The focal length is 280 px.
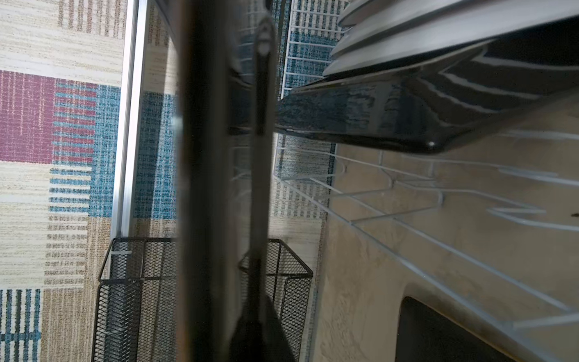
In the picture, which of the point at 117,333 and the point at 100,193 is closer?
the point at 117,333

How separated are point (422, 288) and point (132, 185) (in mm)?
418

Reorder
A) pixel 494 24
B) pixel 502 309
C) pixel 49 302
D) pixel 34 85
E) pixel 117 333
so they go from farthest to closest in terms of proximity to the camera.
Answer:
pixel 49 302
pixel 34 85
pixel 117 333
pixel 502 309
pixel 494 24

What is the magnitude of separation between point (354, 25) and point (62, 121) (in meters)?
0.459

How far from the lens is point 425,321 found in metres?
0.340

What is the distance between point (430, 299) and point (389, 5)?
0.306 m

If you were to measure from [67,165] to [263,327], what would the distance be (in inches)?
19.28

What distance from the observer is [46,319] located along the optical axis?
432 mm

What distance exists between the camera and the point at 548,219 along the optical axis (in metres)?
0.263

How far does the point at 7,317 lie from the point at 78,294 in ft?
0.368

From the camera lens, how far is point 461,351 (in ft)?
1.009

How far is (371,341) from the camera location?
44.2 cm

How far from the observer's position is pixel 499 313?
0.965ft

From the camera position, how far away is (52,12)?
352 millimetres

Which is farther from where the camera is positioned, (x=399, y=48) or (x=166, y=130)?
(x=166, y=130)

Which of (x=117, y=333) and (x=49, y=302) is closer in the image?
(x=117, y=333)

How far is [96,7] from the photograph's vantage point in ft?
1.237

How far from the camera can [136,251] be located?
1.417 ft

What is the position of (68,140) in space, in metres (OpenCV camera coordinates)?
(-0.367, -0.062, 0.396)

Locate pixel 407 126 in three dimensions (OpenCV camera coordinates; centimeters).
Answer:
(3.8, -1.8, 10.0)

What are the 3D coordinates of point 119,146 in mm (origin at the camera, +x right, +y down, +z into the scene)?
(-267, -50, 390)

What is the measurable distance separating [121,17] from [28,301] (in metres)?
0.481

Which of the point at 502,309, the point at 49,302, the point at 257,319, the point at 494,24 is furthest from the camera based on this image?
the point at 49,302
